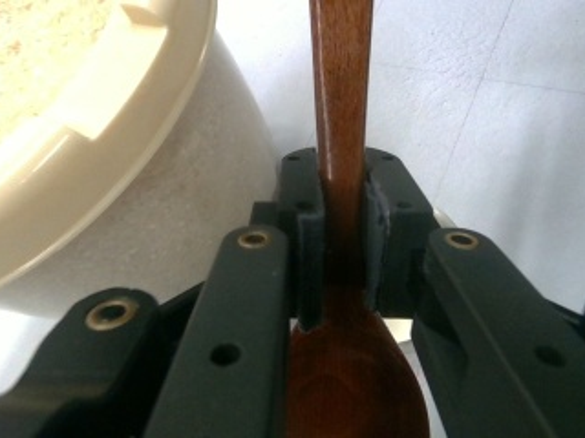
Point <13, 108> is at a depth of 161 millimetres.
From point <209, 174> to point <136, 285> it is 58 millimetres.
In camera coordinates, point <209, 174> has a depth of 169 millimetres.
Along the camera's viewing axis, point <390, 221> is 85 millimetres out.
The actual distance between point <390, 221> and point <13, 108> is close to 159 millimetres.
